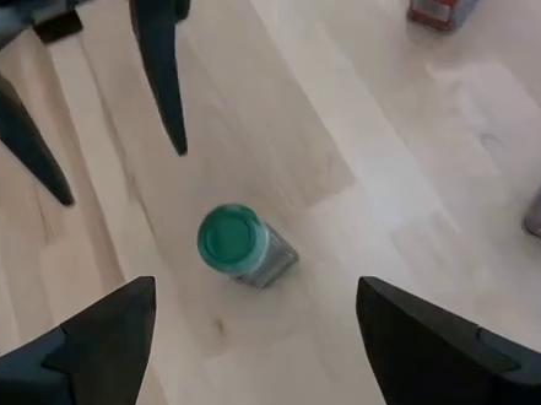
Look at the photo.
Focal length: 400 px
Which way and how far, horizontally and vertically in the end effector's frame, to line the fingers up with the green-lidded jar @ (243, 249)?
0.5 centimeters right, then 4.5 centimeters down
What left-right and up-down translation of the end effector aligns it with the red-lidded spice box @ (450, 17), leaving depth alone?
17.4 centimeters right, then 9.8 centimeters up
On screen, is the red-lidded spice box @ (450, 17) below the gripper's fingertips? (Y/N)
N
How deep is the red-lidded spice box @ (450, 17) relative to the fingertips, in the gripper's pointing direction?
roughly 25.3 centimeters
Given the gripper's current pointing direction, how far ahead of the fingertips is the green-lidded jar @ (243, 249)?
roughly 12.4 centimeters
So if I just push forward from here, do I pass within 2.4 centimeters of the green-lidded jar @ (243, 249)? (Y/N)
N
